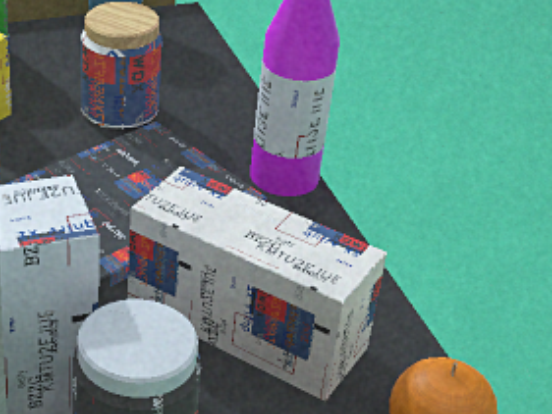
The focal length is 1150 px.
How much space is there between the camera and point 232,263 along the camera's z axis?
0.793 m

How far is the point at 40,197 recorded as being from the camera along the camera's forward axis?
68.4 centimetres

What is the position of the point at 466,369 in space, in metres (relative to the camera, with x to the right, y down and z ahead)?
(0.119, 0.104, 0.769)

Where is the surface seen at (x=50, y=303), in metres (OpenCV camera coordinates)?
(-0.134, 0.058, 0.679)

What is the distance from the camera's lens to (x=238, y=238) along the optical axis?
0.801m

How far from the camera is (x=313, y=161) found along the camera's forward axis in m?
0.992

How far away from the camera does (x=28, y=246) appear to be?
647 mm

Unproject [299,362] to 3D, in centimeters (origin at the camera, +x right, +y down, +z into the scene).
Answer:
(1.5, 10.7, 80.7)

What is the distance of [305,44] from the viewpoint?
0.918 meters

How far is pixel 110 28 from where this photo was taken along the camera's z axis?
100.6cm

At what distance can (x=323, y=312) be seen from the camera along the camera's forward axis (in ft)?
2.537

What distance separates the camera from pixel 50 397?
72.6 cm
